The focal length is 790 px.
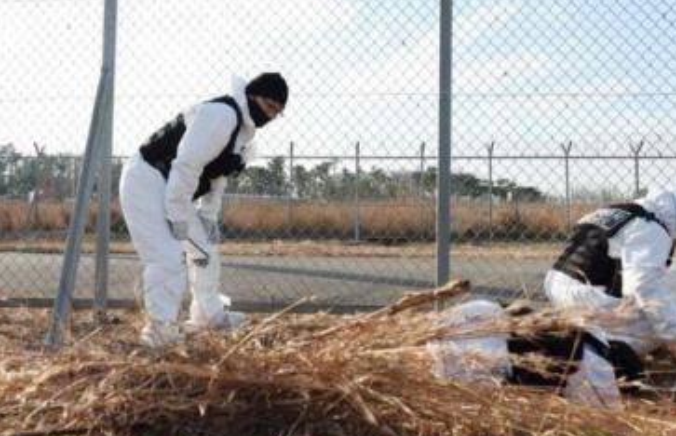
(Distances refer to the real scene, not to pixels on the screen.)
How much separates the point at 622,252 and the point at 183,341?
2771mm

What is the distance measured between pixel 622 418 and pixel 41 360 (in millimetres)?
1362

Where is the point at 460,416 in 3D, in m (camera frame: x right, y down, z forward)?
(0.24, 0.39, 1.60)

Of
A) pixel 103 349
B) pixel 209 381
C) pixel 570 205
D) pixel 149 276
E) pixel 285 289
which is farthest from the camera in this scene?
pixel 570 205

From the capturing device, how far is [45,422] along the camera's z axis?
63.0 inches

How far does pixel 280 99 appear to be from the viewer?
4874 mm

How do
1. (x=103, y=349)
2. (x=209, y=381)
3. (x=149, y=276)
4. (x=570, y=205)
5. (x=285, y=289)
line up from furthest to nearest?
(x=570, y=205)
(x=285, y=289)
(x=149, y=276)
(x=103, y=349)
(x=209, y=381)

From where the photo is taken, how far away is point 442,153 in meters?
4.02

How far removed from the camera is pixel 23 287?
6094 mm

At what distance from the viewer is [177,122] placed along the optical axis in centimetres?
513

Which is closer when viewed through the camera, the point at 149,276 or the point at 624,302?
the point at 624,302

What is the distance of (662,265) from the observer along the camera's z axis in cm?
400

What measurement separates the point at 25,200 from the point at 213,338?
766 cm

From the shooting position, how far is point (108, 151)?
4.08 m

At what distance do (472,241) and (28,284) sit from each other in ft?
17.9

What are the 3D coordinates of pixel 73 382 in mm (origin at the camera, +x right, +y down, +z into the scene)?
(-583, 362, 1718)

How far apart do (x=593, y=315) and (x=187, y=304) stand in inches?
184

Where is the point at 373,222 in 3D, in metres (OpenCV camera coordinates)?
(0.61, 0.07, 14.15)

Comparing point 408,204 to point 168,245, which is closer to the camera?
point 168,245

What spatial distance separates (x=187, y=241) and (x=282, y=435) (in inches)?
150

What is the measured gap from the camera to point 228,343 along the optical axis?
1.97 metres

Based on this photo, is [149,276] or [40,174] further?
[40,174]

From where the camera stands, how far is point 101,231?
13.5ft
